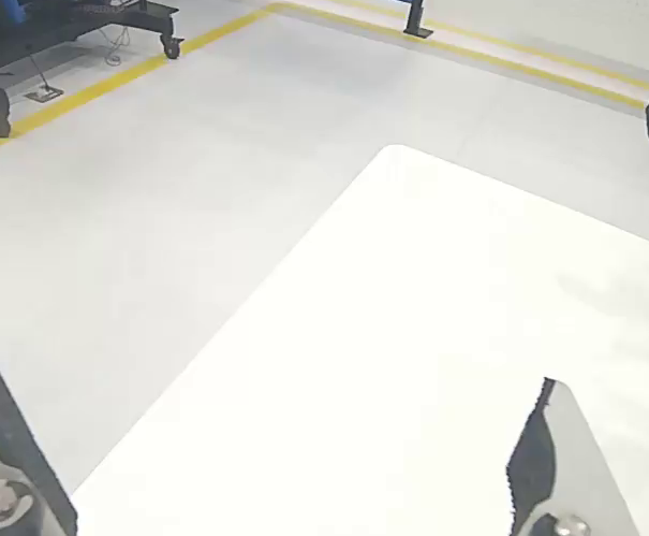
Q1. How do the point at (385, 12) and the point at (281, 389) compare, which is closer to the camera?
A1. the point at (281, 389)

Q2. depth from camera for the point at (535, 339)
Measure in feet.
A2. 1.8 ft

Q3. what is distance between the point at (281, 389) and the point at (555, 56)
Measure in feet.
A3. 10.1 ft

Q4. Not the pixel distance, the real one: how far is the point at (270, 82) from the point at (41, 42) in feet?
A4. 3.2 ft

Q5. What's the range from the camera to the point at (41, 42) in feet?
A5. 7.1 ft

